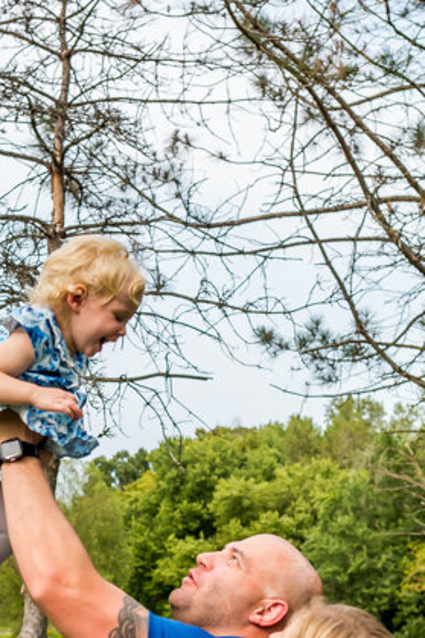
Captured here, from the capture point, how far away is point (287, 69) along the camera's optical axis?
346 inches

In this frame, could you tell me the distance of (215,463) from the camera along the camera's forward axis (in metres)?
43.3

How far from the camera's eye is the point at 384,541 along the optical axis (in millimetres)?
35258

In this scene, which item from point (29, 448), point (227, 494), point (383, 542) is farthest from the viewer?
point (227, 494)

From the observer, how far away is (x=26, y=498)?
6.36 feet

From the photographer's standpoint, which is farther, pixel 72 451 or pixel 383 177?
pixel 383 177

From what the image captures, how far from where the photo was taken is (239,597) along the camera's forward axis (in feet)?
6.99

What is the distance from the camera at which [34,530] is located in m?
1.87

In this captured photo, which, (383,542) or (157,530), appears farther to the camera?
(157,530)

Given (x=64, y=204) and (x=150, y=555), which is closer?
(x=64, y=204)

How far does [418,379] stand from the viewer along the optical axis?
10.3 meters

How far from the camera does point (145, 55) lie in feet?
31.5

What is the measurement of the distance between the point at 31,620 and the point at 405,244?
14.1ft

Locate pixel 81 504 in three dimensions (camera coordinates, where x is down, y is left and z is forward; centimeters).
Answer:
(573, 405, 3605)

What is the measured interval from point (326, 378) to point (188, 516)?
35958mm

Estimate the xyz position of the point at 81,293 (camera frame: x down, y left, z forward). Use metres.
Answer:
(-0.05, 0.26, 2.35)

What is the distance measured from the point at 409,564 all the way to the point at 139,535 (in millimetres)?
14013

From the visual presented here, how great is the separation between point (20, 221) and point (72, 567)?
754 cm

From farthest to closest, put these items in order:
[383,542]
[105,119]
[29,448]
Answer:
[383,542]
[105,119]
[29,448]

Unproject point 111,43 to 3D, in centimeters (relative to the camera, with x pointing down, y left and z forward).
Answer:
(-219, 81, 975)

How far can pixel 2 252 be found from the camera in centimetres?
854

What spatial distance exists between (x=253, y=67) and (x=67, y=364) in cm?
703

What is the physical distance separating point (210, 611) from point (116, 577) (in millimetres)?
35789
